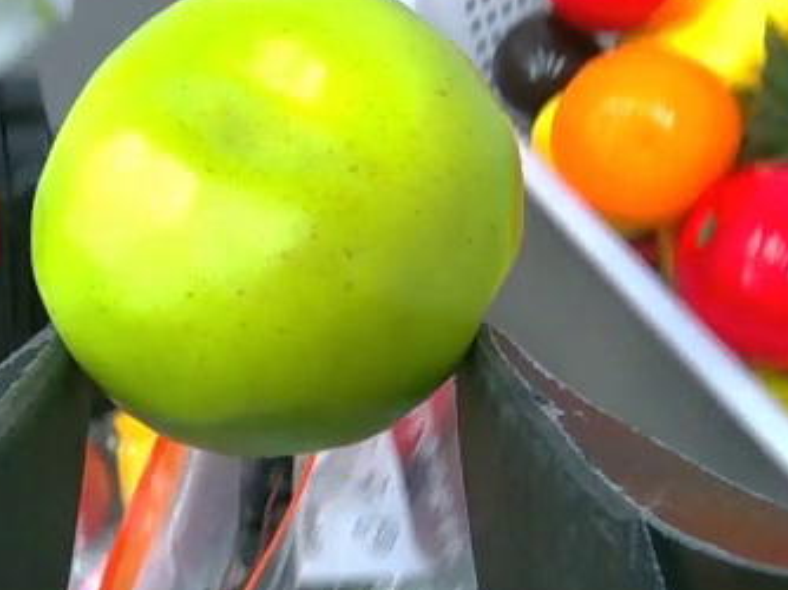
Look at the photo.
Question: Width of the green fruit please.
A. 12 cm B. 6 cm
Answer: B

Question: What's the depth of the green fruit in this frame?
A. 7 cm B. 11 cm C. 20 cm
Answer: B

